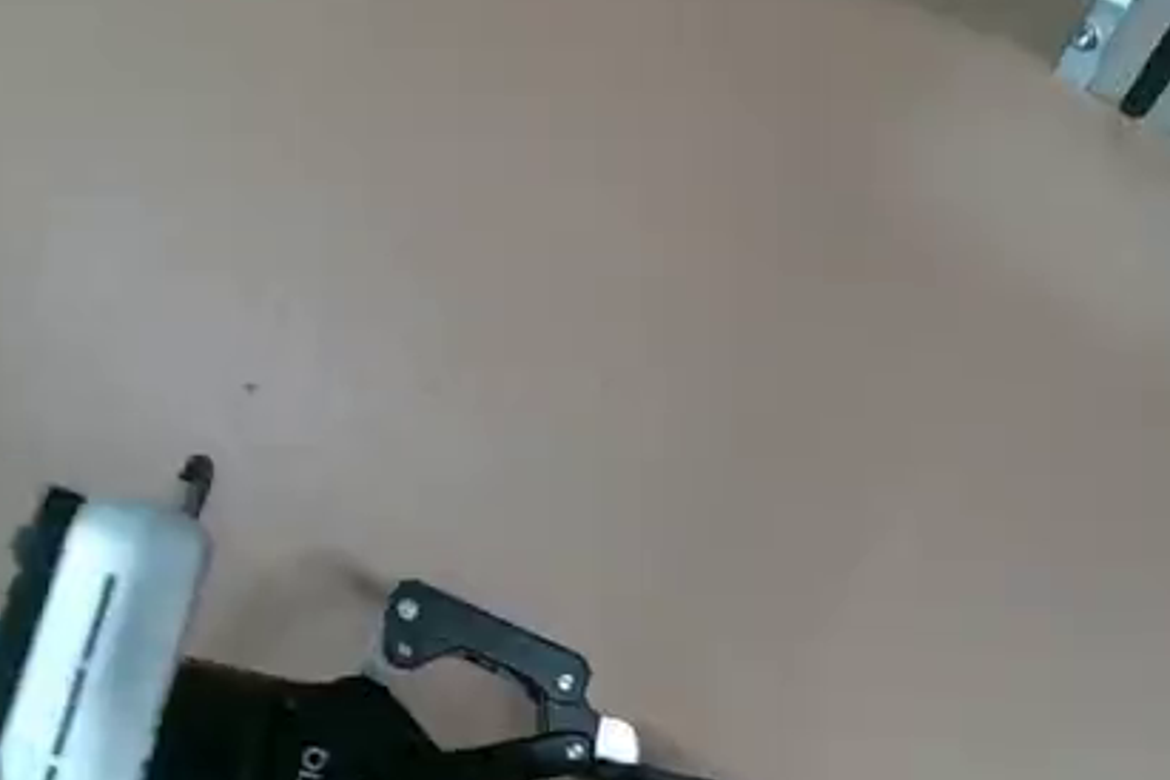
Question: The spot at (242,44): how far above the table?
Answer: 0.0 centimetres

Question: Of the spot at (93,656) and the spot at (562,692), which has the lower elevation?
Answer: The spot at (562,692)

